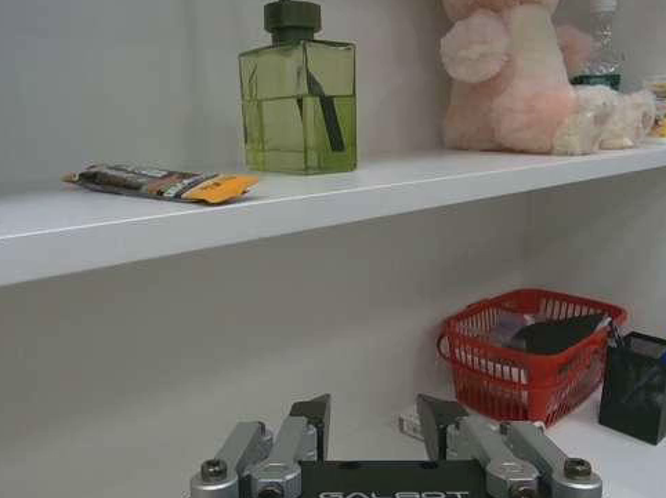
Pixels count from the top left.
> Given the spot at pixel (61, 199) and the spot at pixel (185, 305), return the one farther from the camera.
spot at pixel (185, 305)
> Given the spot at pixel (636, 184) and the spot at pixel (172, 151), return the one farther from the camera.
spot at pixel (636, 184)
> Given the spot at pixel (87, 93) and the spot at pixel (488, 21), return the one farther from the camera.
spot at pixel (488, 21)
